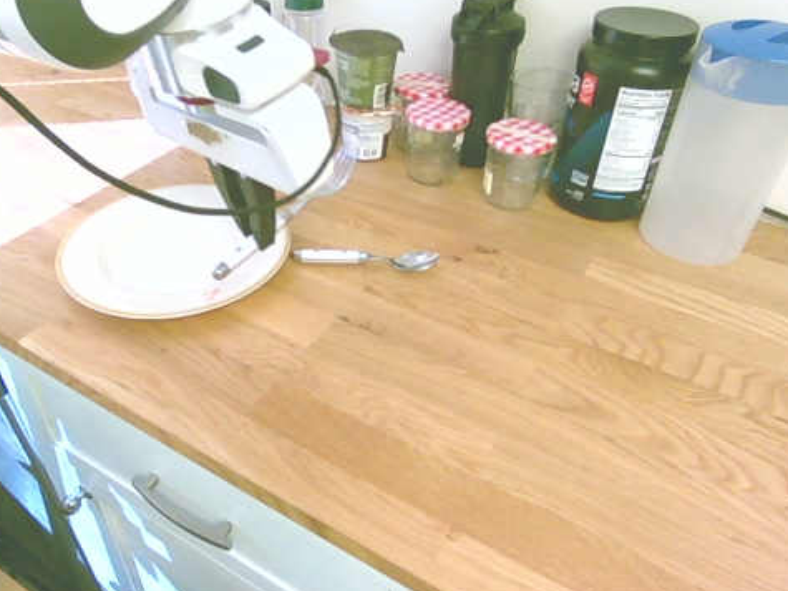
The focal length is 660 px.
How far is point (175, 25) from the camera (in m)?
0.364
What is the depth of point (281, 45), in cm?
44.1
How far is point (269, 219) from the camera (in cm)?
57.0
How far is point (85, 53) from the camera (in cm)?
34.6
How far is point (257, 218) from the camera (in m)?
0.563
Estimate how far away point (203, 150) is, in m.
0.542
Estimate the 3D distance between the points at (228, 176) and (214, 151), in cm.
3.1
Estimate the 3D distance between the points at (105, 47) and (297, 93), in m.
0.131
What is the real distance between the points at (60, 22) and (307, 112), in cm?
16.6
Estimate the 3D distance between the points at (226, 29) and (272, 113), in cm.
6.1
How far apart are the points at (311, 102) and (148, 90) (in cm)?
17.3
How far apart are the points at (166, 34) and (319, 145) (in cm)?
13.2
